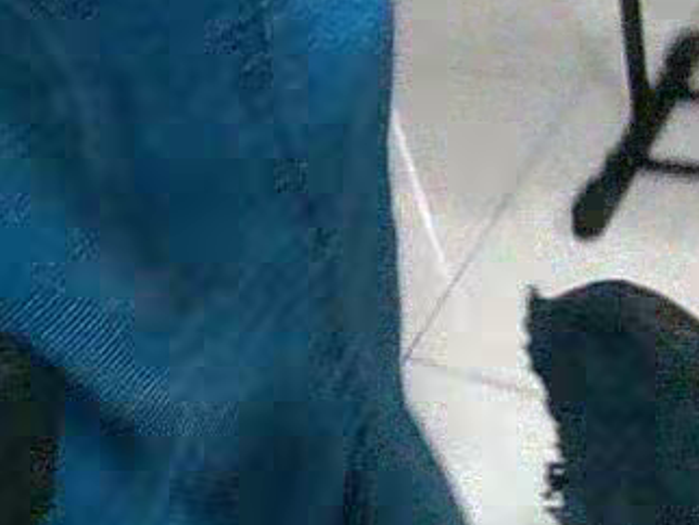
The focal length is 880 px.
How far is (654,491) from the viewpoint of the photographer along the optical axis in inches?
3.19

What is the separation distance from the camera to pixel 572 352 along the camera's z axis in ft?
0.33

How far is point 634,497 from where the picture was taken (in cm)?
8.5

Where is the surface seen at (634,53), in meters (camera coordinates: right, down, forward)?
(0.313, -0.231, 1.020)

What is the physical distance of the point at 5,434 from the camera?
80mm

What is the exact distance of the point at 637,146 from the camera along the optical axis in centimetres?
107.0

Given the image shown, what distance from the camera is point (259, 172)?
0.14 metres

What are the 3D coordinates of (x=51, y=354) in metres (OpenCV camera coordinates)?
(-0.040, 0.012, 0.113)

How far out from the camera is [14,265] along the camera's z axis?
0.362 ft

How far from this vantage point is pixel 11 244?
0.11m

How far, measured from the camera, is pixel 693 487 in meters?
0.07
